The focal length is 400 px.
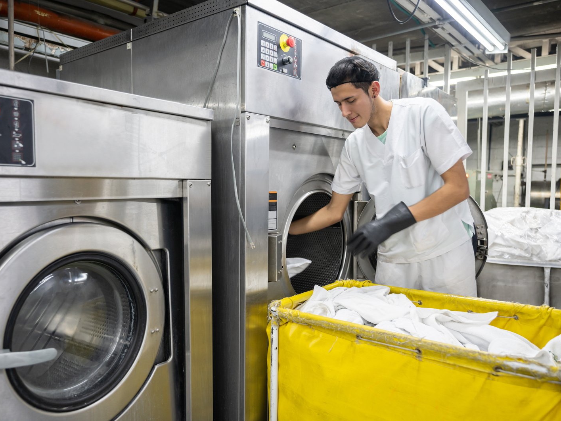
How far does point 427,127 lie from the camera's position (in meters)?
1.70

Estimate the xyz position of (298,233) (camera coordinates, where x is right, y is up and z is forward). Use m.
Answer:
(0.08, -0.11, 1.92)

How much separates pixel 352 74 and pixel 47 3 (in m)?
1.93

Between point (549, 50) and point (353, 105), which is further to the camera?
point (549, 50)

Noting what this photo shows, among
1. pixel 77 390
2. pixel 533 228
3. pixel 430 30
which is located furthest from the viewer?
pixel 430 30

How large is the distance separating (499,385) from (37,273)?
3.91ft

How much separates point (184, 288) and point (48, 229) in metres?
0.49

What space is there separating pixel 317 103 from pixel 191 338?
111 cm

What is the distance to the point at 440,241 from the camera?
1786 mm

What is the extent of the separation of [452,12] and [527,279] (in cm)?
188

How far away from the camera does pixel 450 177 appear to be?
66.4 inches

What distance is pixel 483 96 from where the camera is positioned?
432cm

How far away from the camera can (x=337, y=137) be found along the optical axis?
2.00 metres

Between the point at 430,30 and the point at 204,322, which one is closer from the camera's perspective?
the point at 204,322

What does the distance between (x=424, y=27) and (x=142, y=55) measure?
3.01 meters

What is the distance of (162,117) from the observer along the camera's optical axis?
1.25 meters

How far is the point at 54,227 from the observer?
102 centimetres

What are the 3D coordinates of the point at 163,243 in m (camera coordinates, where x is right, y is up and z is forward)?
(-0.38, -0.11, 1.32)

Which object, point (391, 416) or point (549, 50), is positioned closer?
point (391, 416)

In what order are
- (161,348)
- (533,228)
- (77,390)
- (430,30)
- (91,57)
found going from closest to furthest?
(77,390), (161,348), (91,57), (533,228), (430,30)

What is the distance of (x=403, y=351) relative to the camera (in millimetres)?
1154

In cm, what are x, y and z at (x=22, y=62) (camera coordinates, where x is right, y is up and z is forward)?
(-152, 87, 233)

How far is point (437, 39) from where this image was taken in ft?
14.4
